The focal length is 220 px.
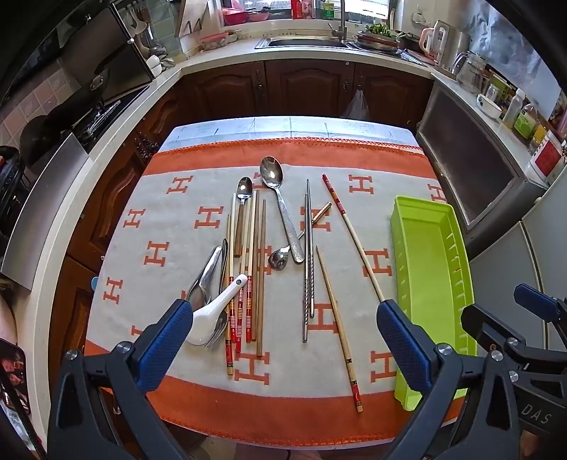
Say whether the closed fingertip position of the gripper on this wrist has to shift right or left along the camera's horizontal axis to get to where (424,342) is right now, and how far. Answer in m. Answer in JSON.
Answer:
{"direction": "right", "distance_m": 0.058}

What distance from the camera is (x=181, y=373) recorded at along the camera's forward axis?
0.763ft

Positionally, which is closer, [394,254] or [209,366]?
[209,366]

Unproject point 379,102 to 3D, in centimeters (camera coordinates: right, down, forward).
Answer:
(43.5, -62.4, 77.0)

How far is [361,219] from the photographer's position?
13.12 inches

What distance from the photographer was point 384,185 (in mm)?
365

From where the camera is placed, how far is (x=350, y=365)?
8.99 inches

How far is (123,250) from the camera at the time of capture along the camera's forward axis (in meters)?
0.328

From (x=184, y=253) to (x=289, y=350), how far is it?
0.214 metres

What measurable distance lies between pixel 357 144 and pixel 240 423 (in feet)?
1.760

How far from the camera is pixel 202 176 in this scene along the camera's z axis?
398mm

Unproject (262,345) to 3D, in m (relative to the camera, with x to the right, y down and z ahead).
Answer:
(-0.026, 0.131, 0.250)

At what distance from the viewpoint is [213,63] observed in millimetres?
622

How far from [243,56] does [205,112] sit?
1.082 ft

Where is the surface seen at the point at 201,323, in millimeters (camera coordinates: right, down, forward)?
(-103, 106, 249)

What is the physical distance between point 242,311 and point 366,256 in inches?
7.53

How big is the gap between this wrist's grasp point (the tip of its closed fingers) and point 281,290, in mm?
159

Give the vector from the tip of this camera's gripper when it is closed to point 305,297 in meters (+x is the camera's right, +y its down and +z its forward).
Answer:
(0.030, 0.040, 0.146)

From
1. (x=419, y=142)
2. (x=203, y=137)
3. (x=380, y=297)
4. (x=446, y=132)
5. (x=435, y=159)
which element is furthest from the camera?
(x=419, y=142)

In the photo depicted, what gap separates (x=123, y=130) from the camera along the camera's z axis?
408mm

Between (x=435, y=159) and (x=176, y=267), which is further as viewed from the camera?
(x=435, y=159)

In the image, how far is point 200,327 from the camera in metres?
0.248

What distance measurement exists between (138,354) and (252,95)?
38.42 inches

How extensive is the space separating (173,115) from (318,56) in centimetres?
61.3

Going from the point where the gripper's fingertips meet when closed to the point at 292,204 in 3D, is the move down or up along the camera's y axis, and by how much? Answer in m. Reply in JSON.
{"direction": "up", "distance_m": 0.093}

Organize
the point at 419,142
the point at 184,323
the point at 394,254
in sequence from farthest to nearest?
the point at 419,142
the point at 394,254
the point at 184,323

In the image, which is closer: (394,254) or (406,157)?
(394,254)
